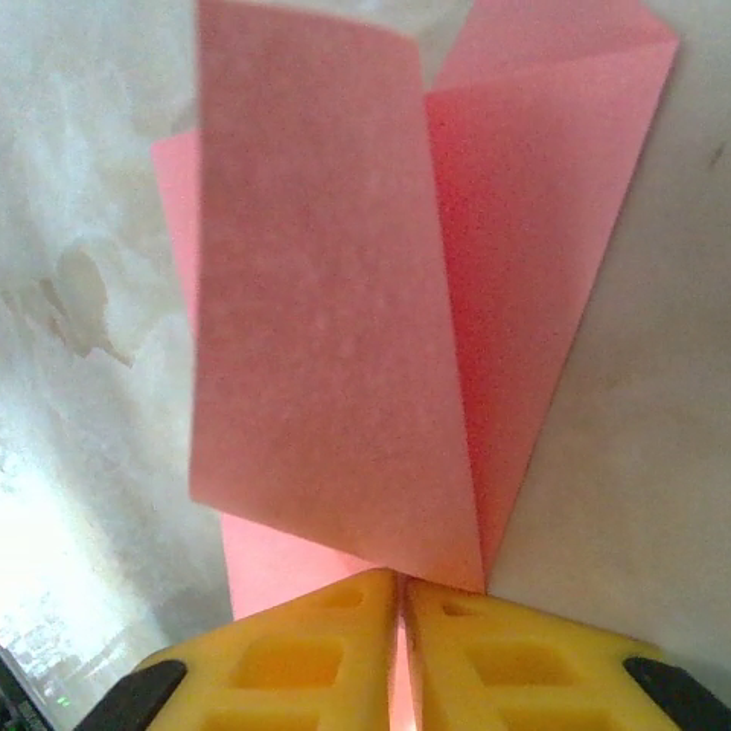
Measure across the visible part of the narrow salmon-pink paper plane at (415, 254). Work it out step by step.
Real span: about 6.6 cm
Endpoints: (415, 49), (415, 574)
Span in pixels = 574 - 49 = 525 px
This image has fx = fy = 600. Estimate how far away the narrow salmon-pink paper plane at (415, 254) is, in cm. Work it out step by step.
Depth = focal length * real span / span in pixels = 600 * 6.6 / 525 = 7.5 cm
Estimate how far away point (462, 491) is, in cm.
7.7
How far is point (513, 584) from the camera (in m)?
0.077
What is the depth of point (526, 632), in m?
0.070
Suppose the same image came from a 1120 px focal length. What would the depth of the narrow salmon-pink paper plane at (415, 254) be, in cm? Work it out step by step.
Depth = focal length * real span / span in pixels = 1120 * 6.6 / 525 = 14.1 cm
